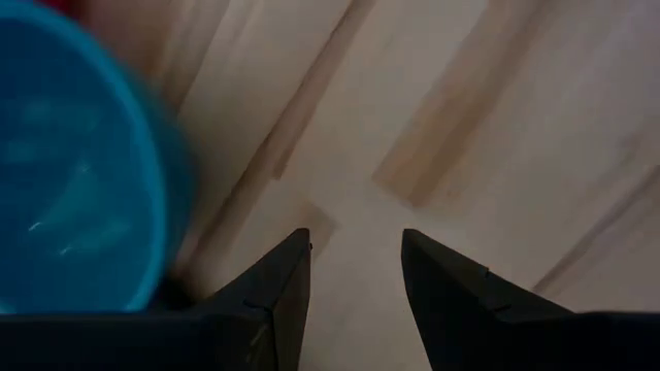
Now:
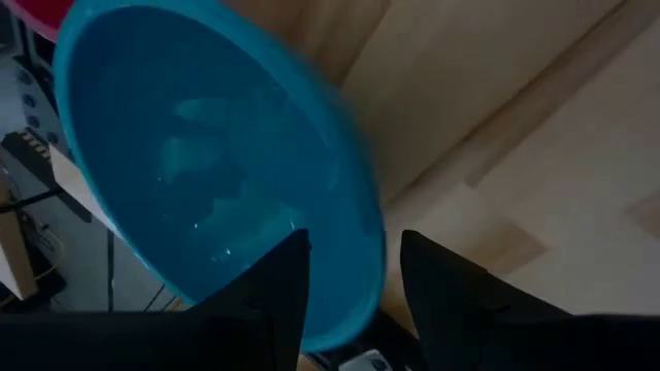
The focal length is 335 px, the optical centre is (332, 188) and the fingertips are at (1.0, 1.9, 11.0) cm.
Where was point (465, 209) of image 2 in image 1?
[277, 200]
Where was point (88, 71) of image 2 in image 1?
out of view
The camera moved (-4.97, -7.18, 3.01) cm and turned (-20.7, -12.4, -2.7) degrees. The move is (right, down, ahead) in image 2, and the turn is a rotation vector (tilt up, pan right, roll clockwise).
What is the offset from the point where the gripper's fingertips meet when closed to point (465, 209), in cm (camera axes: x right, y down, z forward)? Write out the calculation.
Match in image 1: (277, 200)
Lens distortion: small
Corrected for the turn = (277, 200) rotated by (20.7, 12.4, 2.7) degrees = (352, 74)
Shift in y = 74 − 209 = -135 px
Pixels from centre = 74 − 188 = -114 px
Depth = (focal length × move down − pixels from centre × move ahead) / shift = (335 × (-7.18) − (-114) × 3.01) / (-135) = (-2405.3 − (-343.14)) / (-135) = -2062.16 / (-135) = 15.3 cm
Right of the camera = (x − centre x) × depth / focal length = (465 − 332) × 15.3 / 335 = 6.1 cm
Down from the camera = (y − centre y) × depth / focal length = (209 − 188) × 15.3 / 335 = 1.0 cm
Offset = (right, down, depth) − fingertips = (6.1, 1.0, 15.3) − (1.0, 1.9, 11.0) = (5.1, -0.9, 4.3) cm
Between the fingers? no
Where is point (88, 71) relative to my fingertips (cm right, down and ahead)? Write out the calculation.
Match in image 1: out of view, so can't triangulate
Estimated depth ≈ 13.7 cm
Right of the camera ≈ -10.1 cm
Down from the camera ≈ -4.9 cm
Offset = (right, down, depth) − fingertips = (-10.1, -4.9, 13.7) − (1.0, 1.9, 11.0) = (-11.1, -6.8, 2.7) cm
Between the fingers? no
